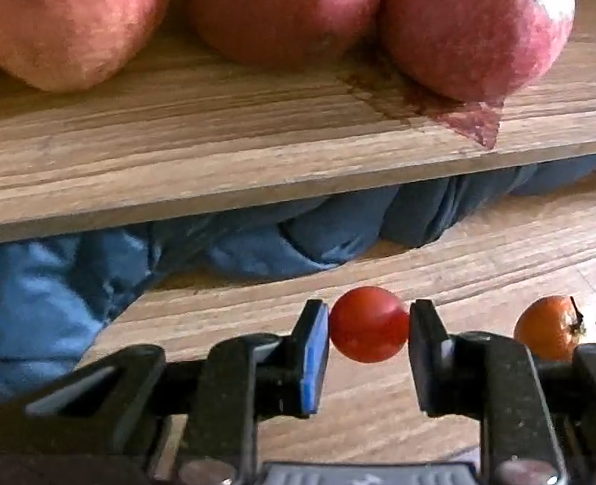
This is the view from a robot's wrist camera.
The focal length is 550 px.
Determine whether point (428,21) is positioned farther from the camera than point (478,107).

No.

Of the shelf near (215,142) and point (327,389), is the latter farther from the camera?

Yes.

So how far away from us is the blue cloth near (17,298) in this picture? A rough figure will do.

About 0.16 m.

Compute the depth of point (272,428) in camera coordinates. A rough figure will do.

About 0.19 m.

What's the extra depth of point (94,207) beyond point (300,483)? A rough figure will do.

About 0.09 m.

